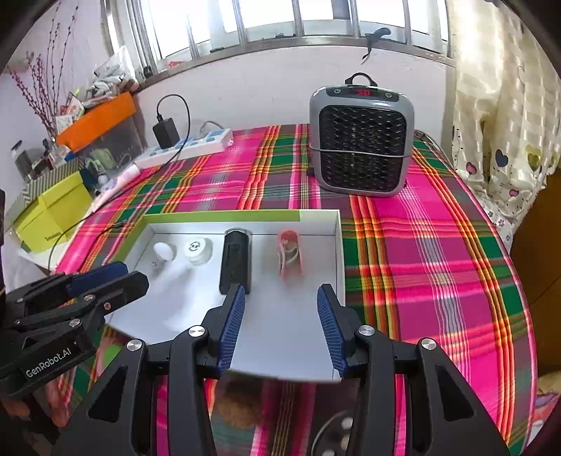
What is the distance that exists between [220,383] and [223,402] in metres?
0.016

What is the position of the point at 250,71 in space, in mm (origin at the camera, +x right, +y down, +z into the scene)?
(-70, -405, 419)

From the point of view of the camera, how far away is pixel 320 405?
116mm

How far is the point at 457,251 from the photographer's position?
178 millimetres

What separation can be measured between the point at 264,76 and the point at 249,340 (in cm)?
54.7

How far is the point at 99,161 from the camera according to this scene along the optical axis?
421 millimetres

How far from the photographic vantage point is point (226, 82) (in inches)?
17.45

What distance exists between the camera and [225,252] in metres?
0.196

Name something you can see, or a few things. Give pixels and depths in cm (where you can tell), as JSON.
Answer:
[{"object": "grey heater", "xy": [361, 140], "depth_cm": 19.7}, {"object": "yellow-green box", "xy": [53, 210]}]

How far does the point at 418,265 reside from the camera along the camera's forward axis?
0.179m

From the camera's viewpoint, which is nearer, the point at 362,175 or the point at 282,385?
the point at 282,385

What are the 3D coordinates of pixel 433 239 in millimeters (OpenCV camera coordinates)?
(171, 4, 195)

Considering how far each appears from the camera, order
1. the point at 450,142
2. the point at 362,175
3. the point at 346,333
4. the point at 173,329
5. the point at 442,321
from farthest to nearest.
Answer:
the point at 450,142 > the point at 362,175 > the point at 173,329 > the point at 442,321 > the point at 346,333

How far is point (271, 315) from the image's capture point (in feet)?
0.561

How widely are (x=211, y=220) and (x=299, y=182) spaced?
0.129 meters

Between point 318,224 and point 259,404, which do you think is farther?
point 318,224

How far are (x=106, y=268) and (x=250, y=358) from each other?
137 mm

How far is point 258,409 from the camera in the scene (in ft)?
0.392
